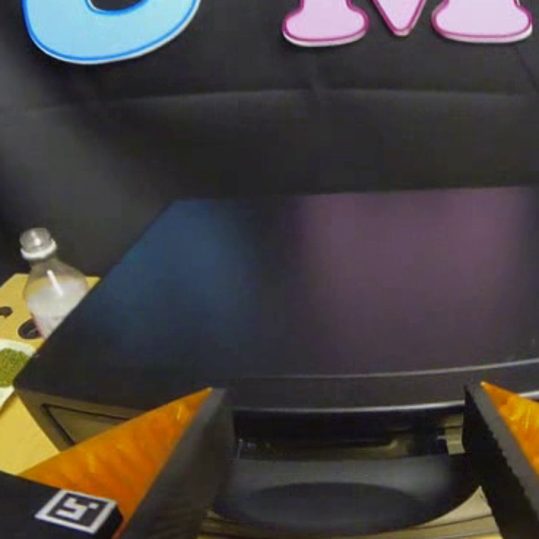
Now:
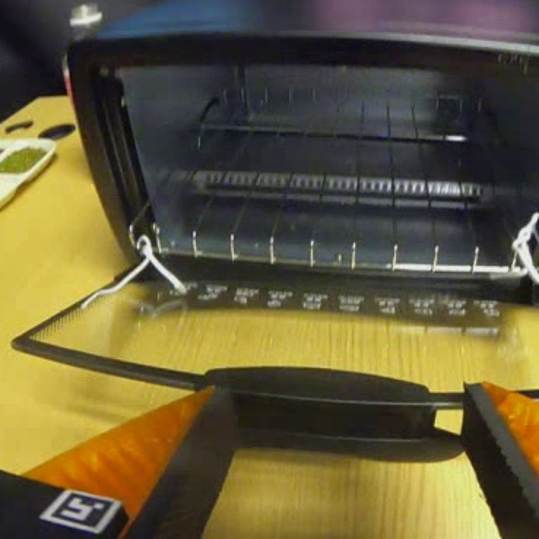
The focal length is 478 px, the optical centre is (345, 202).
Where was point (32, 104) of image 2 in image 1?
[8, 283]
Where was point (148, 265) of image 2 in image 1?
out of view
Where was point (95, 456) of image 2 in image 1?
on the gripper
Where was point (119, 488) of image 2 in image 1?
on the gripper
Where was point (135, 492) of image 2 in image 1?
on the gripper
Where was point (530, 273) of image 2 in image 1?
out of view
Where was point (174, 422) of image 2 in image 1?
on the gripper
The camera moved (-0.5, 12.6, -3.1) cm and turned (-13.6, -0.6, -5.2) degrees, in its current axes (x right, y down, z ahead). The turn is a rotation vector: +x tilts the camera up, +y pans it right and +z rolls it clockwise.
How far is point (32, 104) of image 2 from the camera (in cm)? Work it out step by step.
Same point in image 1: (8, 283)
Lens distortion: too large to triangulate
Depth by eye ~ 65.0 cm
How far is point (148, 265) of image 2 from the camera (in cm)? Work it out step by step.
Same point in image 1: out of view, so can't triangulate
Depth by eye ~ 28.1 cm
